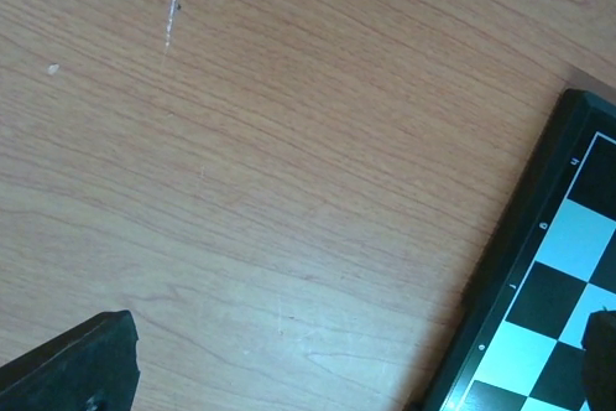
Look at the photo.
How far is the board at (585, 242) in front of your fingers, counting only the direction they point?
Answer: 11.7 centimeters
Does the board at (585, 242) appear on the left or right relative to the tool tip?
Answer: right
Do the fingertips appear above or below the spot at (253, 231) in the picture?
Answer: below
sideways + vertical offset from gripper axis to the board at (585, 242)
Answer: right: 10.5 centimeters; down: 5.4 centimeters
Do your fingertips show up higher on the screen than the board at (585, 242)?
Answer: no
